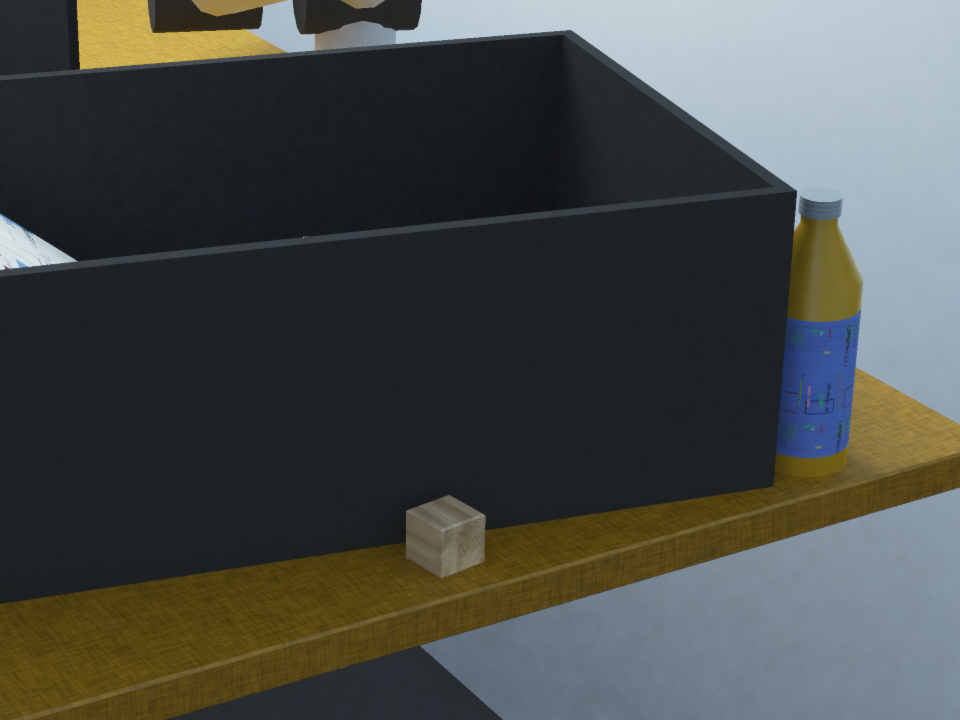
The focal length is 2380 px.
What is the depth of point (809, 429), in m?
1.666
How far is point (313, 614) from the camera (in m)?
1.489
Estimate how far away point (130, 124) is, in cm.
181.0
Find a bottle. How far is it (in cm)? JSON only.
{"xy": [819, 341], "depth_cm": 163.9}
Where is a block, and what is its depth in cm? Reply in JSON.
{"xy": [445, 536], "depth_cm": 152.2}
